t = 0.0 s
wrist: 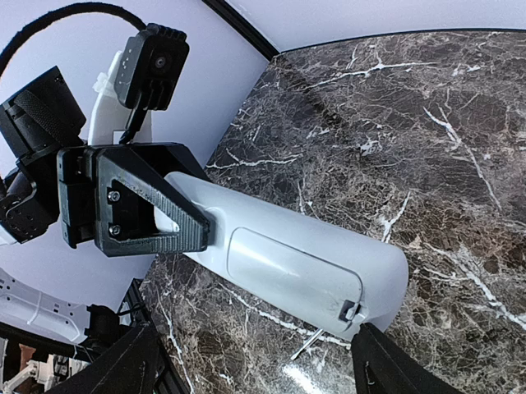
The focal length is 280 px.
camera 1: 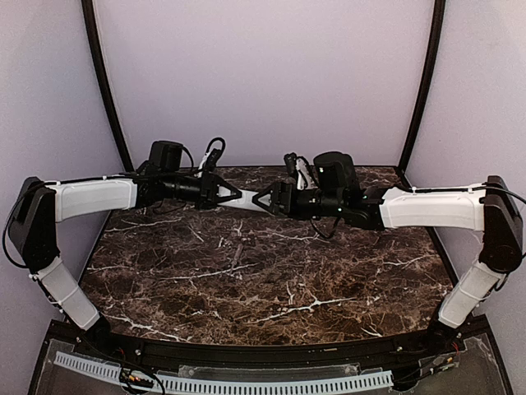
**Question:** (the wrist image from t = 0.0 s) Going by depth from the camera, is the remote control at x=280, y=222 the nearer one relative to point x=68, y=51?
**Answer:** Yep.

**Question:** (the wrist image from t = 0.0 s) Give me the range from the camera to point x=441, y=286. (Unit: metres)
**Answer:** 0.218 m.

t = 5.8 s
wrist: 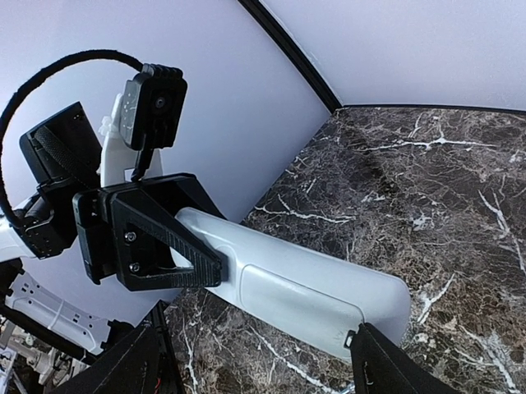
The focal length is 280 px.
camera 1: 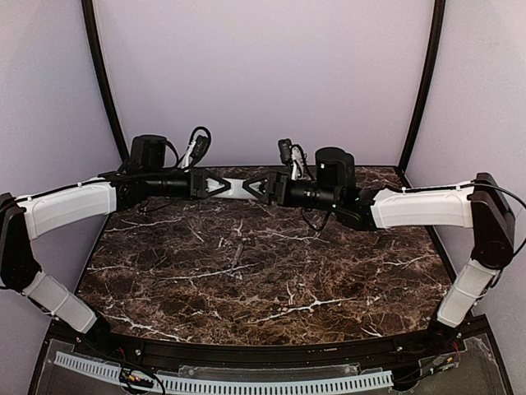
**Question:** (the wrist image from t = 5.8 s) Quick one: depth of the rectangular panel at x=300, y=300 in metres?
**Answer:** 0.110 m.

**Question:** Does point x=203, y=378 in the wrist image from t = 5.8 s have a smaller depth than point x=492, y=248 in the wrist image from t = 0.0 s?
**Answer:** Nope.

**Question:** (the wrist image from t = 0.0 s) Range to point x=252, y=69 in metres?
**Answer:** 0.720 m.

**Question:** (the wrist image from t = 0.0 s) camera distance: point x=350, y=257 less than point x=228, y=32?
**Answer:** Yep.

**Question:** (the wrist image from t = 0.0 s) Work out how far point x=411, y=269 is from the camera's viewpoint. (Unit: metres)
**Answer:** 0.247 m.

